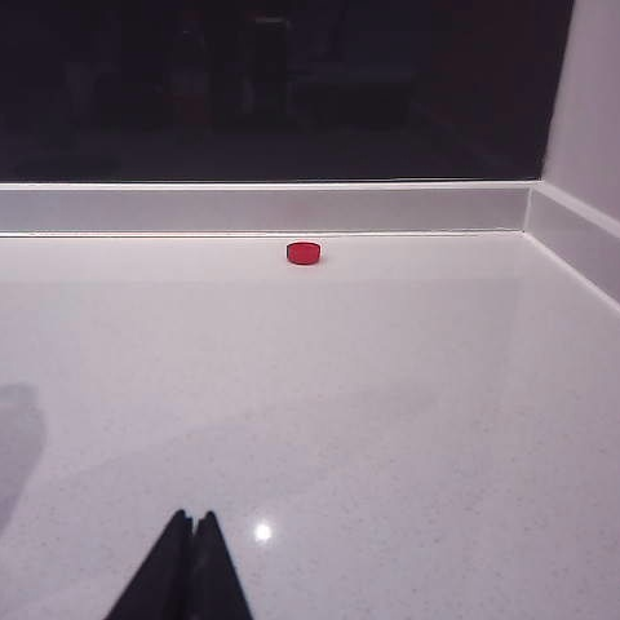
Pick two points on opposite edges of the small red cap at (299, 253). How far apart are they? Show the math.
Actual size ≈ 3.3 cm
Edges: (287, 253), (320, 253)
Size in the image = 320 - 287 = 33 px
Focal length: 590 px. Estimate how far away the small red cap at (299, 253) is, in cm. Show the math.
Distance = focal length · actual size / size in the image = 590 · 3.3 / 33 = 59.0 cm
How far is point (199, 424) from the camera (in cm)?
33.0
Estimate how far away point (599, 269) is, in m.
0.521
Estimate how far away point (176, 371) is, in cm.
38.4
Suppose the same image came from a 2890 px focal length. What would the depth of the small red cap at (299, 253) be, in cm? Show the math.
Distance = focal length · actual size / size in the image = 2890 · 3.3 / 33 = 289.0 cm
